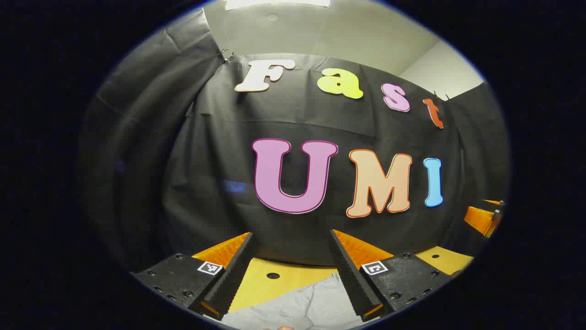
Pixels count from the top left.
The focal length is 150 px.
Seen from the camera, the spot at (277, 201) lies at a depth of 52 cm.
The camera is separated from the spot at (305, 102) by 58 cm.
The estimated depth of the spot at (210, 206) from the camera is 50 cm.
